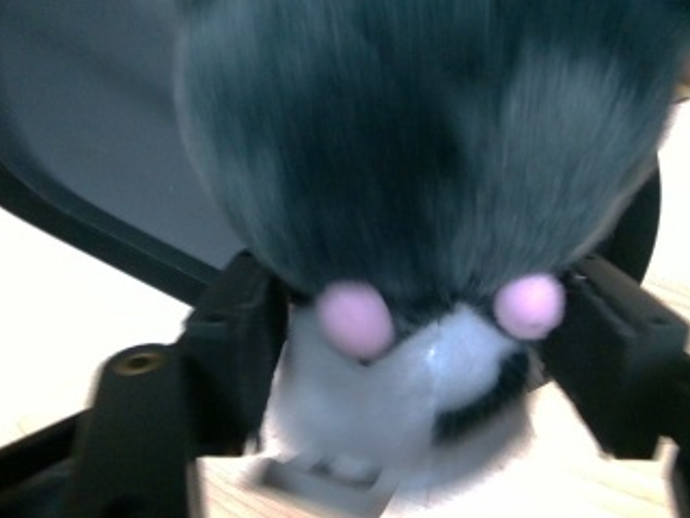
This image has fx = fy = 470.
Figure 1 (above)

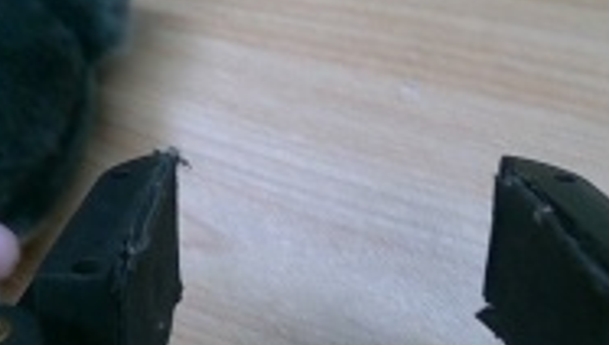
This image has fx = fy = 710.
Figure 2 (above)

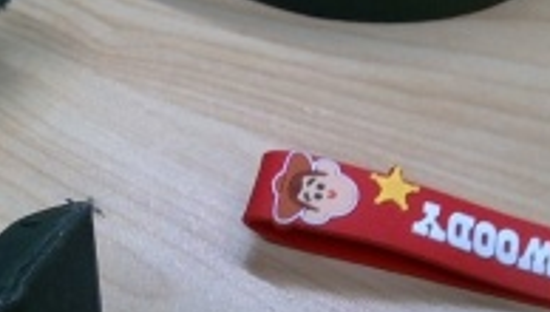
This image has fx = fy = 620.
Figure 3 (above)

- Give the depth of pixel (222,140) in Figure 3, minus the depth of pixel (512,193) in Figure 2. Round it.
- 6 centimetres
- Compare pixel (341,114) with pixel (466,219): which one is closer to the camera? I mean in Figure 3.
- pixel (466,219)
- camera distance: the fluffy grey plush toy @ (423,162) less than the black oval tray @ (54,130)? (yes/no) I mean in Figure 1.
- yes
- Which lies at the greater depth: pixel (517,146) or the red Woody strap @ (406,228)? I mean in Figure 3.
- pixel (517,146)
